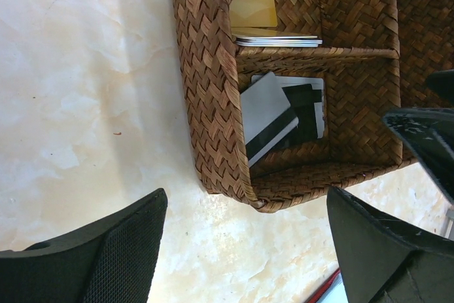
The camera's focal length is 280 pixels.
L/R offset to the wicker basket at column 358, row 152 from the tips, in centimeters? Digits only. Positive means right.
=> 10.3
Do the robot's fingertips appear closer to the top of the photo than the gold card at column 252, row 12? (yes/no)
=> No.
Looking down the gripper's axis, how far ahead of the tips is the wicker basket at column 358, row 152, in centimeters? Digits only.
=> 9.2
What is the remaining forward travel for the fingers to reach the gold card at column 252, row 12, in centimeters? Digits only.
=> 16.4
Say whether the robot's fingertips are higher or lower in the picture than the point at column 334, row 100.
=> Lower.
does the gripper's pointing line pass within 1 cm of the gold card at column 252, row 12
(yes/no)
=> No.
